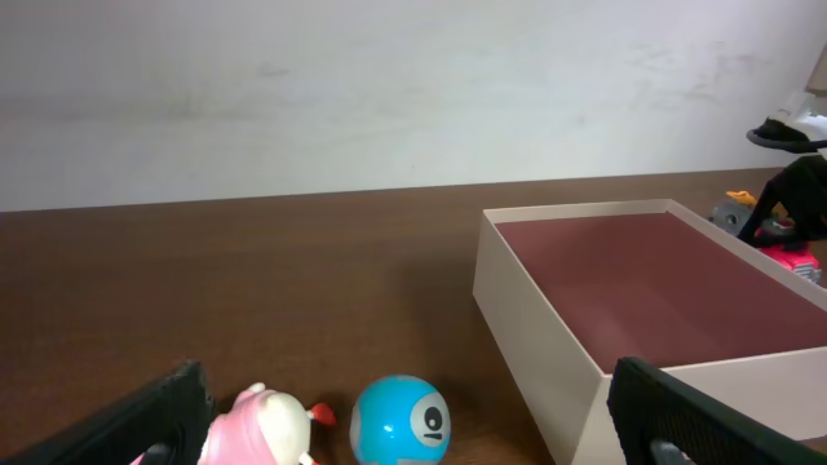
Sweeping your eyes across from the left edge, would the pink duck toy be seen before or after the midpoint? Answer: before
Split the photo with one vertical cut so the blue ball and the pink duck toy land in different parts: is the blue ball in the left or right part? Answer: right
